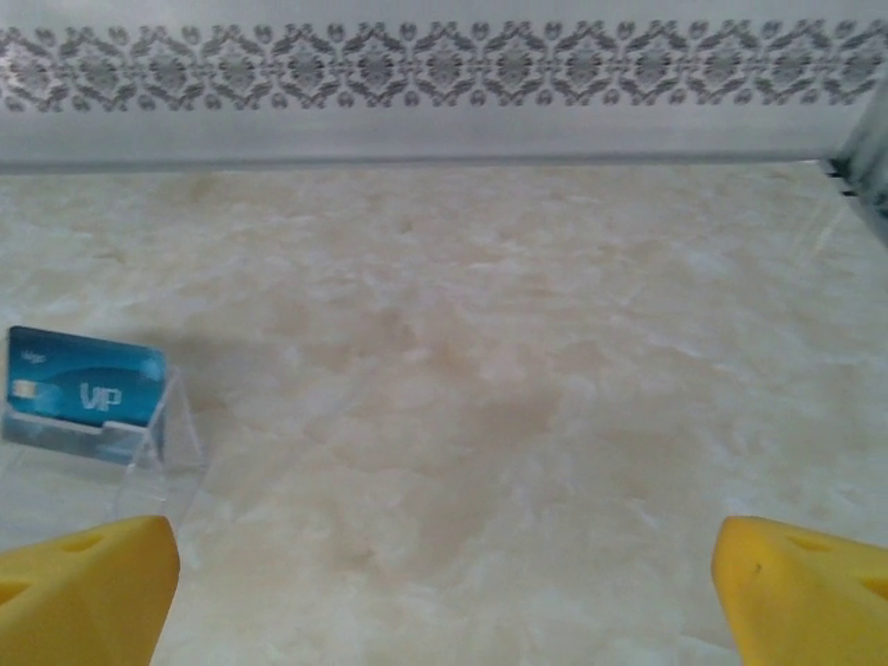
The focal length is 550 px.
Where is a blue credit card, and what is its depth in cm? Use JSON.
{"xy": [88, 382], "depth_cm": 26.6}
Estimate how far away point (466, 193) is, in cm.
46.5
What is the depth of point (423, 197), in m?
0.462
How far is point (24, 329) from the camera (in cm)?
27.2
